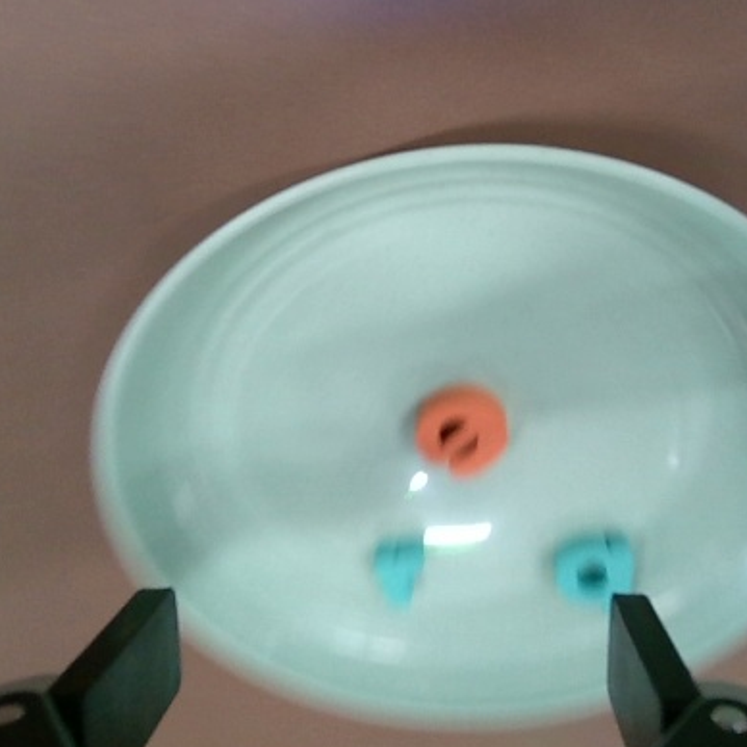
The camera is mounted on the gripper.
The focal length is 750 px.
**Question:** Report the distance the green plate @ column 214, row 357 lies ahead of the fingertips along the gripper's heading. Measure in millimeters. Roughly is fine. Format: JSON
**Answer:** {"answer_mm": 38}

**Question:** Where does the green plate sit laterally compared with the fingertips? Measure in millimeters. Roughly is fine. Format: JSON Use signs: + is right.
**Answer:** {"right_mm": -50}

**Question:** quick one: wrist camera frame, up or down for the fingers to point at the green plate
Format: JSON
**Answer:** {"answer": "up"}

